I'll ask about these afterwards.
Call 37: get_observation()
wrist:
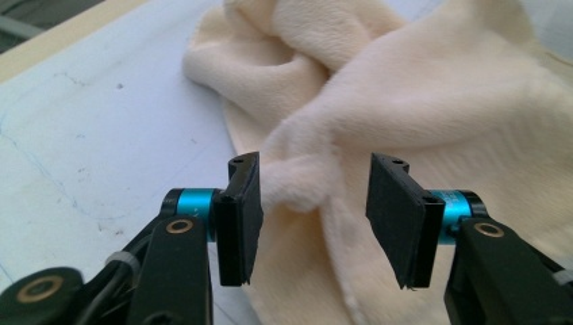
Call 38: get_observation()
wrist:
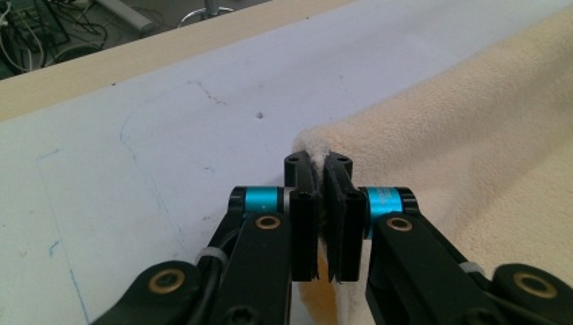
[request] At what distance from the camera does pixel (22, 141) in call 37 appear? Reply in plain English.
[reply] Roughly 23.9 cm.
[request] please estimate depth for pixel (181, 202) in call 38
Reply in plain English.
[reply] Pixel (181, 202) in call 38 sits about 17.9 cm away.
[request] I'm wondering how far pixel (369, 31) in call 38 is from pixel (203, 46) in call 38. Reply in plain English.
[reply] Estimated: 16.7 cm.
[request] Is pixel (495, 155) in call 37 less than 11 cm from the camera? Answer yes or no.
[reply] No.
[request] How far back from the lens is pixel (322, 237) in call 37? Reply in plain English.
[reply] Looks like 18.7 cm.
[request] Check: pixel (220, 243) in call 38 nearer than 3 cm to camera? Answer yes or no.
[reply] No.
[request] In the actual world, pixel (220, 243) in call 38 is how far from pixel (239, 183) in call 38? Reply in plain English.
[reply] ~11.7 cm
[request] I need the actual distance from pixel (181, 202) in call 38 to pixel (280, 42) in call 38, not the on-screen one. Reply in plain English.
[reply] Around 18.0 cm.
